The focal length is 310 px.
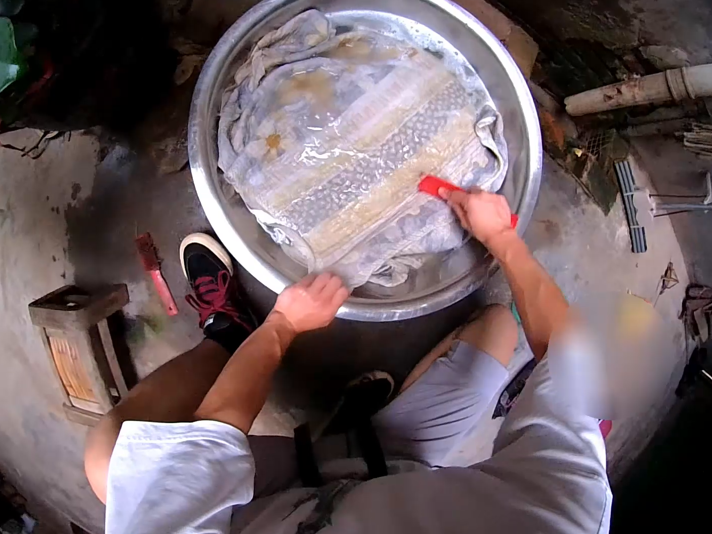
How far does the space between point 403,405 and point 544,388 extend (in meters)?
0.302

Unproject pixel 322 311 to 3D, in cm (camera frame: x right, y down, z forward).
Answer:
(-5.1, 6.9, 48.0)

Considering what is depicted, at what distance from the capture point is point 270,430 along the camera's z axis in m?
0.779

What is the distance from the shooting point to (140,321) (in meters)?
0.651

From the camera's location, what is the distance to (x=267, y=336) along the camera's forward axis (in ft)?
1.397

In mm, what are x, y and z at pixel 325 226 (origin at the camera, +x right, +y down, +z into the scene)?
(-57, -75, 572)

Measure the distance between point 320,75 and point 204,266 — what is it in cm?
44.7

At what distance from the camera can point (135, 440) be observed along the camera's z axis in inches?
8.56

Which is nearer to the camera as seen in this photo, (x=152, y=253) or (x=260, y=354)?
(x=260, y=354)

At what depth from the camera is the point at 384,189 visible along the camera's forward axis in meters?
0.578

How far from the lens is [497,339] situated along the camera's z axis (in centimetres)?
56.3

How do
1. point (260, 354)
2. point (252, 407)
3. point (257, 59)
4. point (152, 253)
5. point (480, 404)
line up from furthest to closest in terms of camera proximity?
1. point (152, 253)
2. point (480, 404)
3. point (257, 59)
4. point (260, 354)
5. point (252, 407)

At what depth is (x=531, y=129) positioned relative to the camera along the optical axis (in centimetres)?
51.5

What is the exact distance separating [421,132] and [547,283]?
36.0 cm

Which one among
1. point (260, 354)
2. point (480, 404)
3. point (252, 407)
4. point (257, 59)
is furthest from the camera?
point (480, 404)

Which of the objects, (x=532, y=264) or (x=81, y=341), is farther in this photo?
(x=81, y=341)

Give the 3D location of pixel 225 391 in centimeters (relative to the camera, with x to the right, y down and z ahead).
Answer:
(-14.1, 14.1, 30.3)

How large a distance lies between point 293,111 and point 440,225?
0.357 metres

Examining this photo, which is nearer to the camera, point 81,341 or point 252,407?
point 252,407

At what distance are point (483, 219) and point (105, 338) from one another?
33.11 inches

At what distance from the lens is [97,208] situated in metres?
0.568

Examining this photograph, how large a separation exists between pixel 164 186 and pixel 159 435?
0.563 meters

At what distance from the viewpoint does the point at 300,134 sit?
0.527 meters
